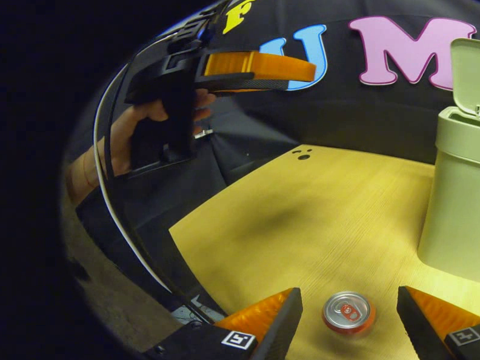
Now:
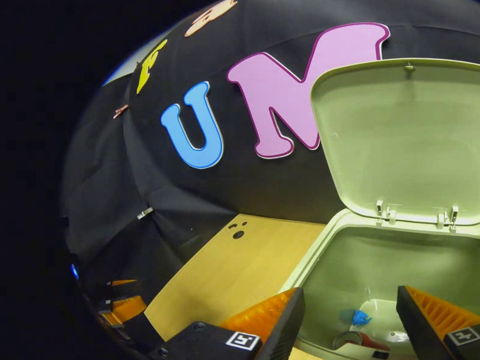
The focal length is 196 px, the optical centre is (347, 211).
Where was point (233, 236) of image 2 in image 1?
[298, 158]
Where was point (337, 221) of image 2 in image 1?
[449, 110]
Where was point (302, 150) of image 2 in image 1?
[402, 83]
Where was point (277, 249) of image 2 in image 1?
[348, 169]
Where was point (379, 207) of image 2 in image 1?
[478, 108]
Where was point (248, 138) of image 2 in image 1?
[351, 70]
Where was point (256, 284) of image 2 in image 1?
[326, 192]
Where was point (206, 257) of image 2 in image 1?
[265, 174]
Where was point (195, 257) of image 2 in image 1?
[250, 175]
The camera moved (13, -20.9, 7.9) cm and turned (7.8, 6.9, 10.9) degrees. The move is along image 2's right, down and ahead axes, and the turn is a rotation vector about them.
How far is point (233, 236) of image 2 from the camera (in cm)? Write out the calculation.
Match in image 1: (298, 158)
Lens distortion: too large to triangulate
Estimated depth: about 71.9 cm
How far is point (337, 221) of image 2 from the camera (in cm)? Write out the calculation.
Match in image 1: (449, 110)
Lens distortion: too large to triangulate
Estimated depth: about 24.7 cm
